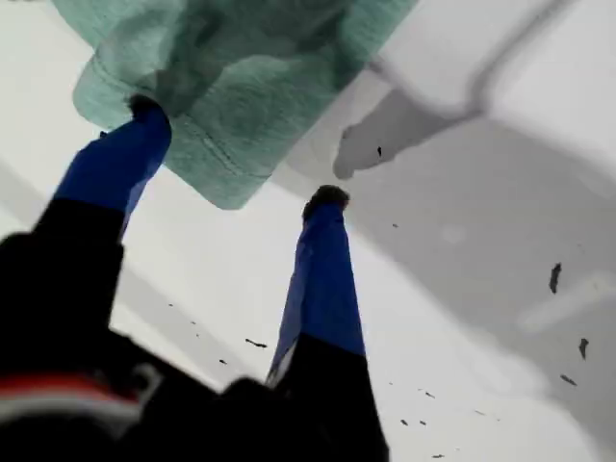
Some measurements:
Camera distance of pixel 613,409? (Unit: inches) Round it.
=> 7
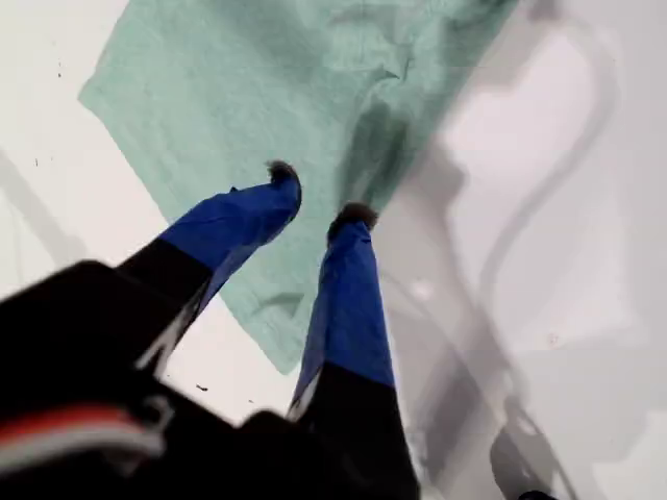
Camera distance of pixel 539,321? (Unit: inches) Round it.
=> 11
